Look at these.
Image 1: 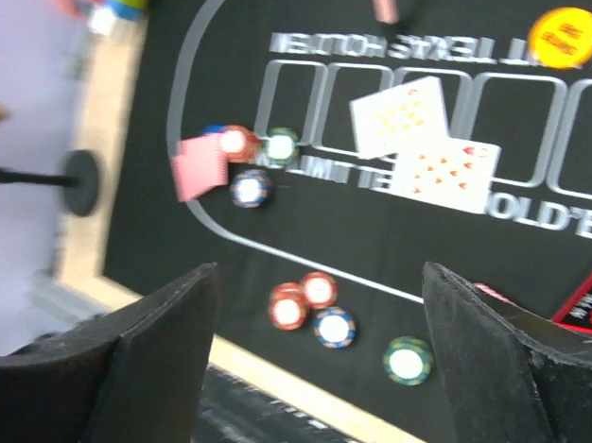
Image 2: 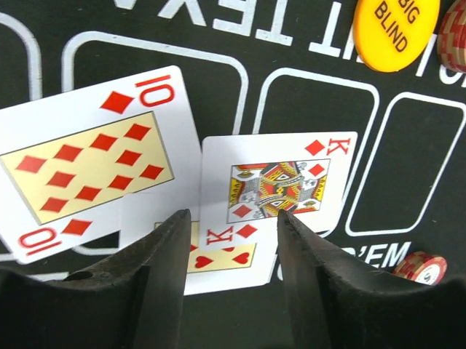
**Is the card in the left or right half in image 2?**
left

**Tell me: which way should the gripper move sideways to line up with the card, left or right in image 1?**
right

